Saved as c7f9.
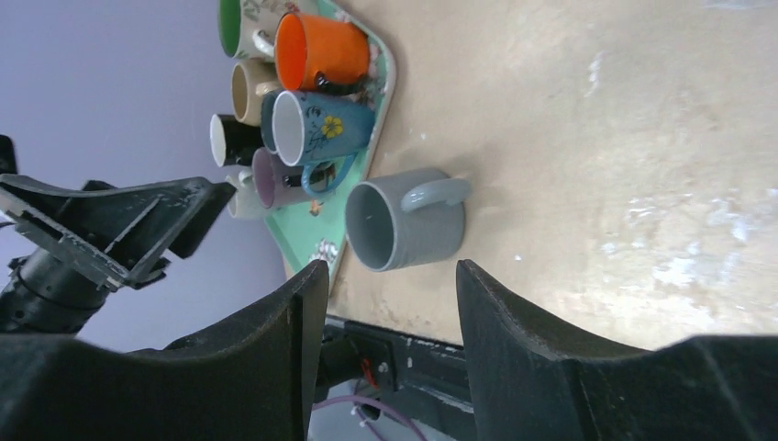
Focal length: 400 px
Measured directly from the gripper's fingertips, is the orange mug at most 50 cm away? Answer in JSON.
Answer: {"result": true}
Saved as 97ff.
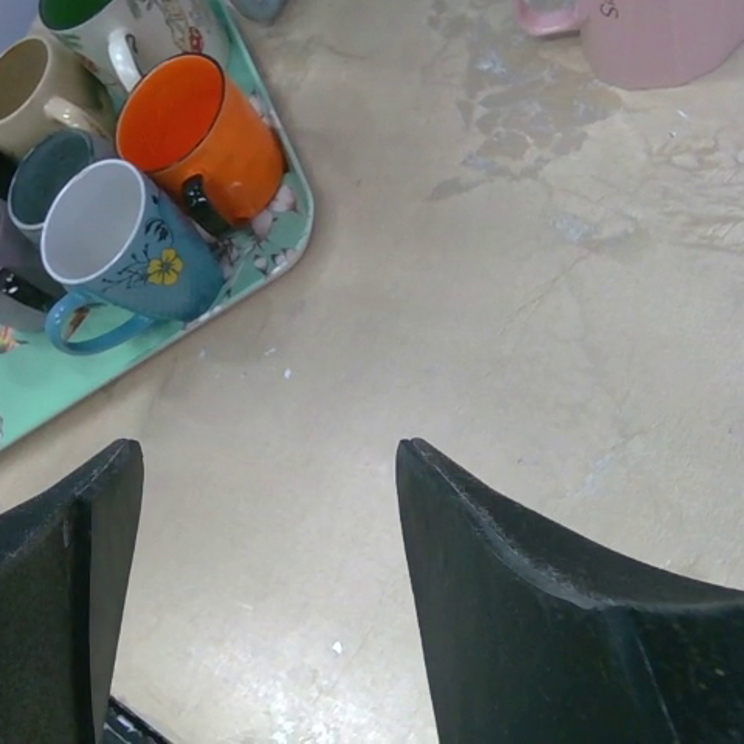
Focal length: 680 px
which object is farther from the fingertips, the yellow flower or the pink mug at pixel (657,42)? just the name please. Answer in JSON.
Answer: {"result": "pink mug"}
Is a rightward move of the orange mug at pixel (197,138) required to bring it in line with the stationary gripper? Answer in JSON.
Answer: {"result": true}
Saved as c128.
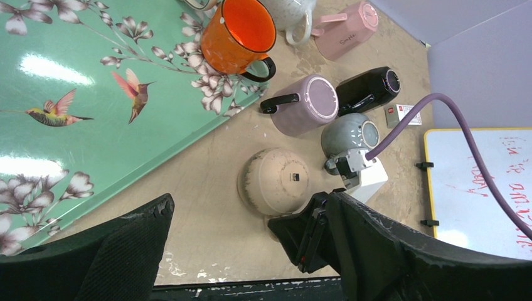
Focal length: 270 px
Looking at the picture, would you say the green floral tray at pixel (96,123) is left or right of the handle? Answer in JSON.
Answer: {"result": "left"}
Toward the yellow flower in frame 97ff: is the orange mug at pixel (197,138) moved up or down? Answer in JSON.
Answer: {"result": "down"}
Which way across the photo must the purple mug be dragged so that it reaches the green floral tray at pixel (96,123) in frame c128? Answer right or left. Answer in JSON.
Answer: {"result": "left"}
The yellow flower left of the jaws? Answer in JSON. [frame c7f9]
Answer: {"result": true}
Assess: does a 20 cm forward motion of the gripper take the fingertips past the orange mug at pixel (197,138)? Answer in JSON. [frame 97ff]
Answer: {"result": false}
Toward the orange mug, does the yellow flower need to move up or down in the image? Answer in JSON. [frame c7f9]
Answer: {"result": "up"}
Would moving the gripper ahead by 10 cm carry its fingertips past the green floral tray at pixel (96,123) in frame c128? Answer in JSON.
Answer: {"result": false}
